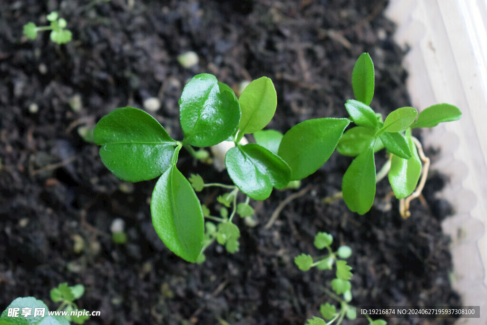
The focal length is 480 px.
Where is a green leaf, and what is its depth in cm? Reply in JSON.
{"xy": [178, 214], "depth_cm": 14.3}
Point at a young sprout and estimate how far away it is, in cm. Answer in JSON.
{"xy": [53, 26], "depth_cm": 21.2}
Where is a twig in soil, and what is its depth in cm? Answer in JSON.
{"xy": [421, 185], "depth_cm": 18.4}
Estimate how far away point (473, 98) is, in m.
0.188
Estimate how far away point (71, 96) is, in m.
0.221
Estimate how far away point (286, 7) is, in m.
0.238
